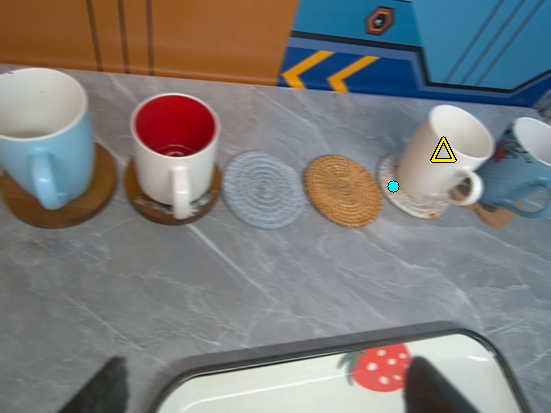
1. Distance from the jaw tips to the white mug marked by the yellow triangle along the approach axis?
Still 0.309 m.
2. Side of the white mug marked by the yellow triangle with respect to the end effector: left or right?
Right, judging by the image.
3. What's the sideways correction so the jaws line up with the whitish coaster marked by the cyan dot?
Approximately 0.180 m right.
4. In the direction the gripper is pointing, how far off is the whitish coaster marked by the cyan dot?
It's 0.365 m.
